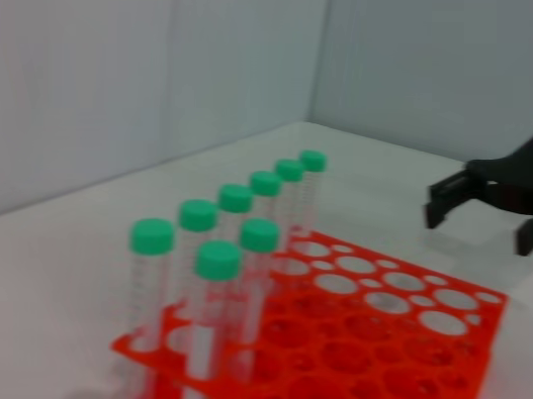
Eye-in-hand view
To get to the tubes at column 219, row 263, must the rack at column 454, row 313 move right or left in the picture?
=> Left.
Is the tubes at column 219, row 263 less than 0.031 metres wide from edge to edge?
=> Yes.
